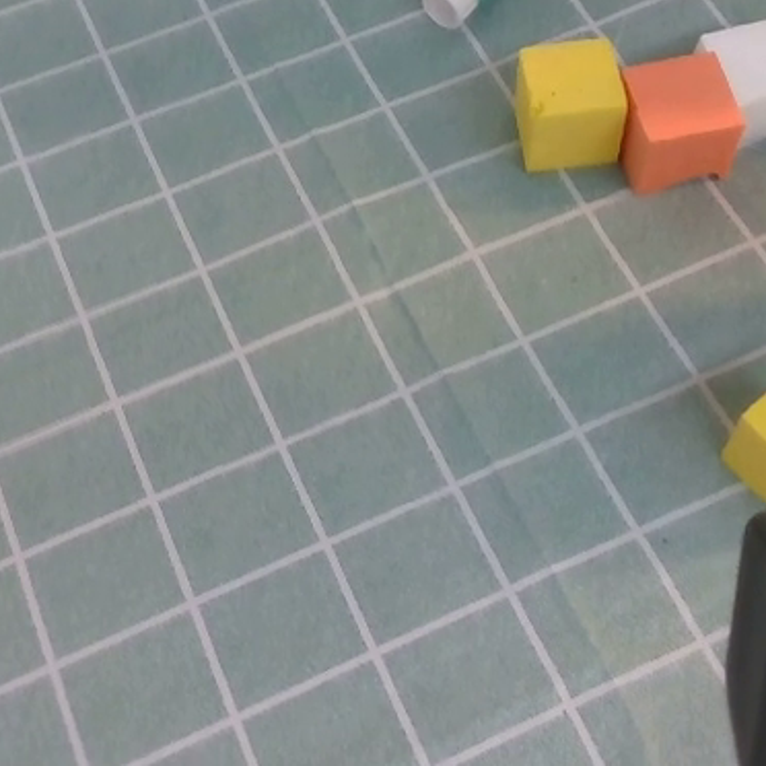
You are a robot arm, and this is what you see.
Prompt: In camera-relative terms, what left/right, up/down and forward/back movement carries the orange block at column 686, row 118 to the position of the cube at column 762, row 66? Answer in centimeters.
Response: 3.3 cm right, 2.1 cm up, 2.0 cm forward.

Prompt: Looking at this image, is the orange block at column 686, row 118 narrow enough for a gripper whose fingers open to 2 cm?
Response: Nope.

